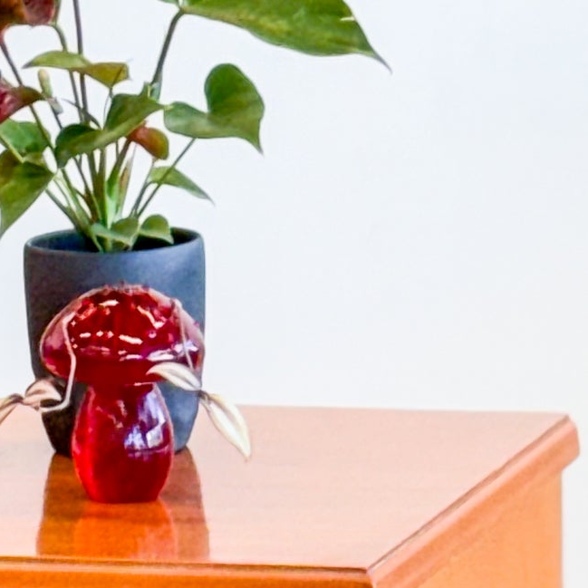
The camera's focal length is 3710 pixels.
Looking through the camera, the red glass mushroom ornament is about 7 ft away.
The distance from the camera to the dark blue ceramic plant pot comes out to 7 ft.
